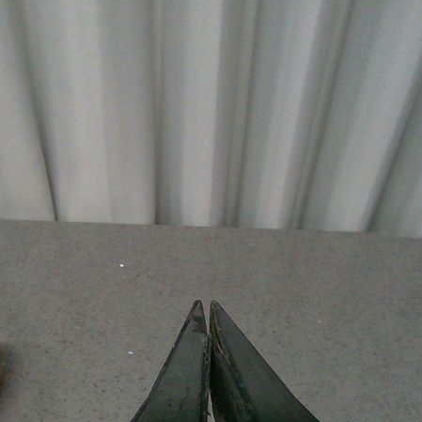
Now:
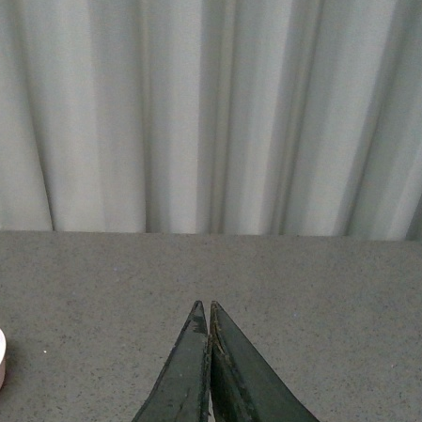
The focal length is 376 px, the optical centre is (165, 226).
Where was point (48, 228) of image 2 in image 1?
[50, 218]
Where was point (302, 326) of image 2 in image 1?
[327, 335]
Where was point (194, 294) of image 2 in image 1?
[207, 295]
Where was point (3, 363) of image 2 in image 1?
out of view
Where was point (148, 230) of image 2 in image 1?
[157, 222]
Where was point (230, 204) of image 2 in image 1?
[247, 195]
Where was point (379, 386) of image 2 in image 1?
[417, 409]
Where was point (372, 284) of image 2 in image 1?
[403, 287]
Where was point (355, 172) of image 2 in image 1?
[387, 163]
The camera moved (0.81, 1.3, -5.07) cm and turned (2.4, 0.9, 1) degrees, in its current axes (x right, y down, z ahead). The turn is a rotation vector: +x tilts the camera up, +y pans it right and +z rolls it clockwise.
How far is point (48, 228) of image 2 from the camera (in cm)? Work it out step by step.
Match in image 1: (50, 218)
Lens distortion: small
Without the rotation = (50, 218) rotated by (-2.4, -0.9, -1) degrees = (44, 236)
Disparity in y = 236 - 228 = 8 px, too small to triangulate
Depth by eye ~ 71.2 cm
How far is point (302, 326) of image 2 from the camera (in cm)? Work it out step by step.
Match in image 1: (327, 335)
Lens distortion: small
Without the rotation = (327, 335) rotated by (-2.4, -0.9, -1) degrees = (324, 349)
Disparity in y = 349 - 326 = 23 px
Pixels from centre = 349 - 226 = 123 px
Depth = (focal length * move down - pixels from centre * move ahead) / disparity = (376 * 1.3 - 123 * (-5.07)) / 23 = (488.8 - (-623.61)) / 23 = 1112.41 / 23 = 48.4 cm
